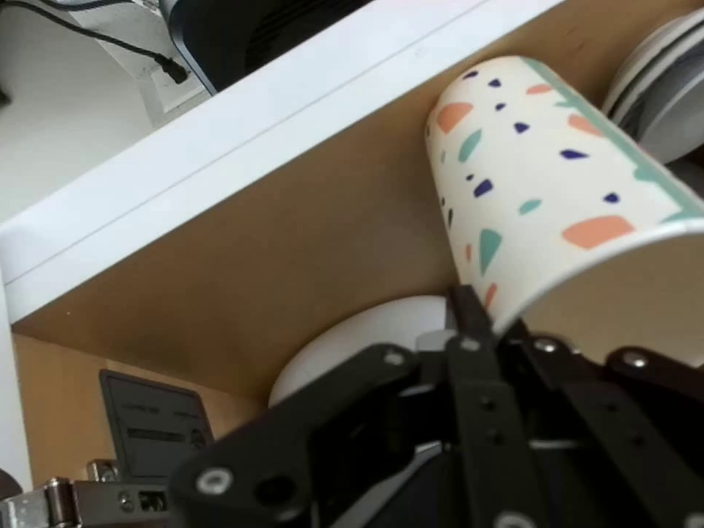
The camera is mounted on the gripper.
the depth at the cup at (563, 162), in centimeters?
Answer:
15.2 cm
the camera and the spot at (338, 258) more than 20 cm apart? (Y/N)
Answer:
Y
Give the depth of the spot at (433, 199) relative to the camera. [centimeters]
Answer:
26.6 cm
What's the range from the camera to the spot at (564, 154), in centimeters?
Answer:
15.4 cm
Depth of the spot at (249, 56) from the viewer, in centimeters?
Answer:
40.4 cm
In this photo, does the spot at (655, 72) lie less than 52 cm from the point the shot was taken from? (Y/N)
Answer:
Y
